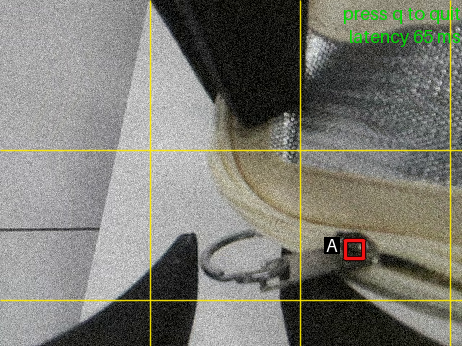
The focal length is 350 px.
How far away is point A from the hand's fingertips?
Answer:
44 millimetres
